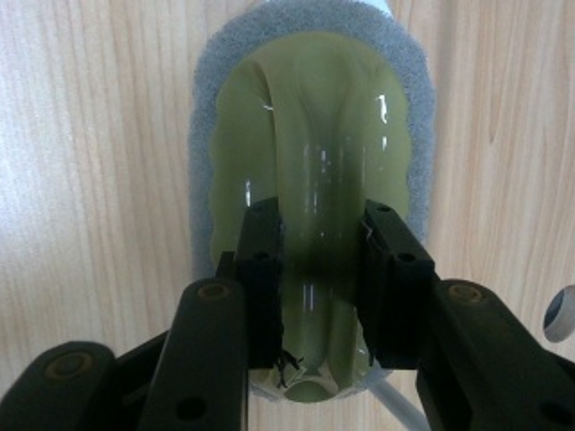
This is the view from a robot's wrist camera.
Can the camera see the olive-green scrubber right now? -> Yes
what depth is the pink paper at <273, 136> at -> There isn't a pink paper in this view.
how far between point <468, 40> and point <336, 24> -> Approx. 14.3 cm
